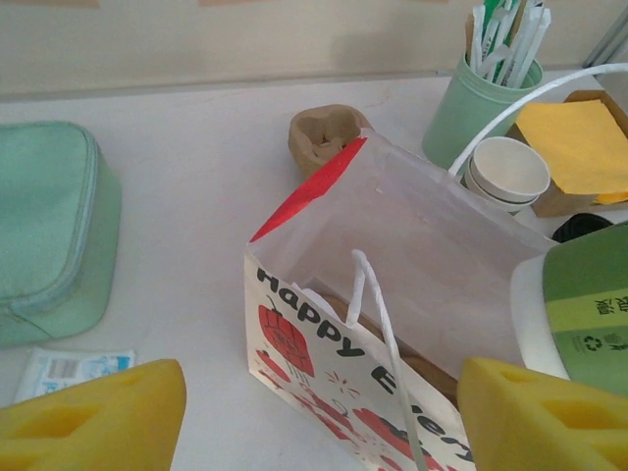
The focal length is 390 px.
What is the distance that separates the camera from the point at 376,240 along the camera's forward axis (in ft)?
1.033

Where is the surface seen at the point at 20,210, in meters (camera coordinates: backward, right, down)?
(-0.376, -0.290, -0.024)

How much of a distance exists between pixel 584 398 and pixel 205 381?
382 millimetres

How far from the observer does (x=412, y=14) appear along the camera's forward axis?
25.51 inches

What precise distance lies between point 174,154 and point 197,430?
364 millimetres

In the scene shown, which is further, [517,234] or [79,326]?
[79,326]

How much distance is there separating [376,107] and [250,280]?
525 millimetres

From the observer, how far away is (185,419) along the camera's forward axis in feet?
1.223

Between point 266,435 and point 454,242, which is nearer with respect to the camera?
point 454,242

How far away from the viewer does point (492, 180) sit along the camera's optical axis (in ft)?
1.406

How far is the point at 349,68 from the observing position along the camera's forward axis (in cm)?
71.0

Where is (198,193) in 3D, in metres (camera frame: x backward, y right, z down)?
(-0.518, -0.156, -0.055)

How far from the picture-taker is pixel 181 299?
0.437 metres

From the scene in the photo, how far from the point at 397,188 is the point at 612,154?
538 millimetres

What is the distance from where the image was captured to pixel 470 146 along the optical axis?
0.221 m

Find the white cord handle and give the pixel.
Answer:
[384, 320]

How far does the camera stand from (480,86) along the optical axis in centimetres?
47.2

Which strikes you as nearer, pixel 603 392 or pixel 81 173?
pixel 603 392
